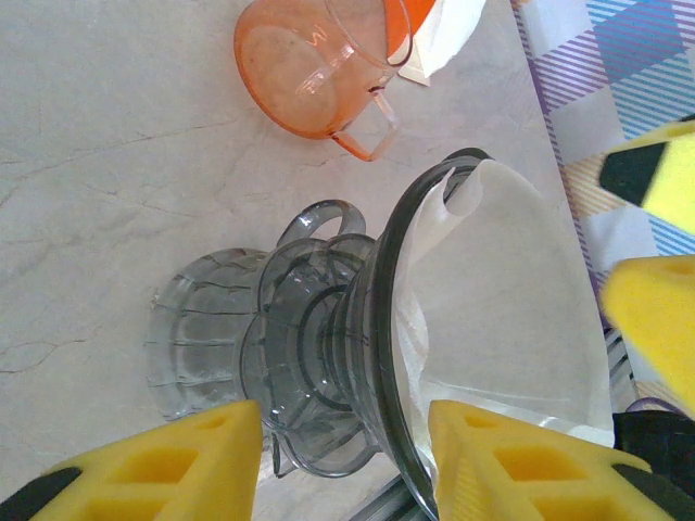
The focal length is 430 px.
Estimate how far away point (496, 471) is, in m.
0.062
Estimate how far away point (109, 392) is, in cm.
20.2
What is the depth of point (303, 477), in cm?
26.0
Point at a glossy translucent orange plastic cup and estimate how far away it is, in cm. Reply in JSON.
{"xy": [315, 59], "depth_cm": 33.6}
